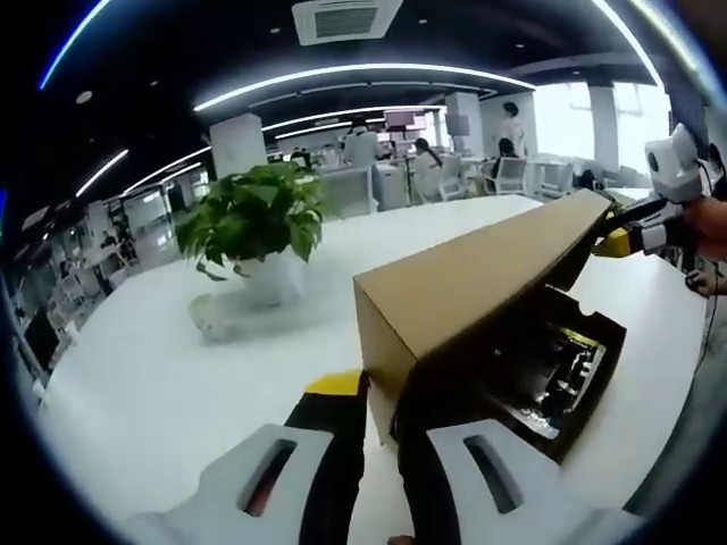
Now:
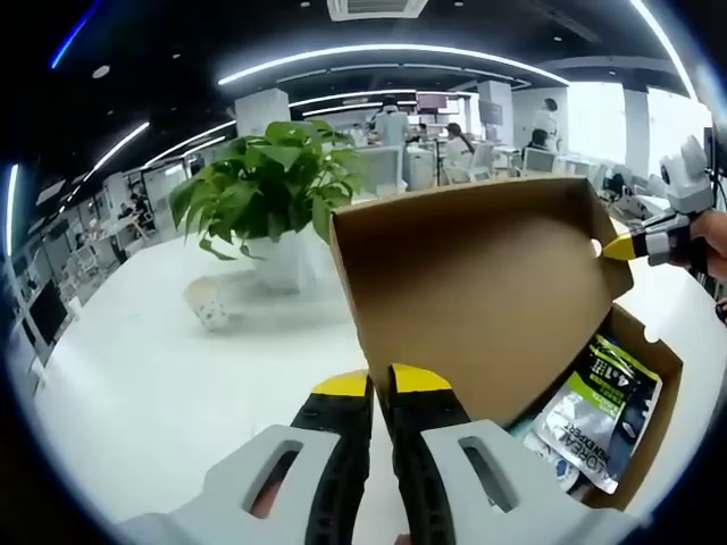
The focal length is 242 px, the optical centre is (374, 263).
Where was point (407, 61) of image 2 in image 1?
[375, 80]
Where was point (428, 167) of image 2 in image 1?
[399, 183]
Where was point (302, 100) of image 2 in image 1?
[275, 123]
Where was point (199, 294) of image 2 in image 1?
[199, 310]
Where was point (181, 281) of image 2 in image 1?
[176, 303]
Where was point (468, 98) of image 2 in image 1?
[436, 111]
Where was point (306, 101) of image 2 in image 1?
[278, 124]
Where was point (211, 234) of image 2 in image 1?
[208, 258]
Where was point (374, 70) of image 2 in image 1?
[343, 91]
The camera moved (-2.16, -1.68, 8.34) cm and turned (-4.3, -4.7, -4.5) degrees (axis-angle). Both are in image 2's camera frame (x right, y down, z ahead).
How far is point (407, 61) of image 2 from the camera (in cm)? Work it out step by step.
Same point in image 1: (375, 80)
Lens distortion: too large to triangulate
Estimated depth ~ 378.2 cm
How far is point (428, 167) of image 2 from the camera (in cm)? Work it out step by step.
Same point in image 1: (399, 183)
Lens distortion: too large to triangulate
Estimated depth ~ 296.4 cm
